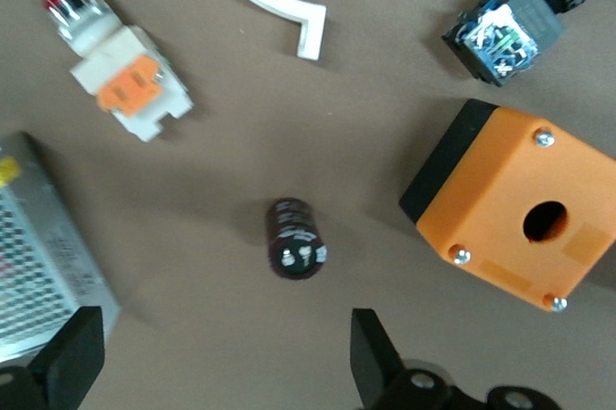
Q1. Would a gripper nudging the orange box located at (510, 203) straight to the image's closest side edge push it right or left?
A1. right

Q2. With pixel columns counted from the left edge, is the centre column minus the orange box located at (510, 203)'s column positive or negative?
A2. negative

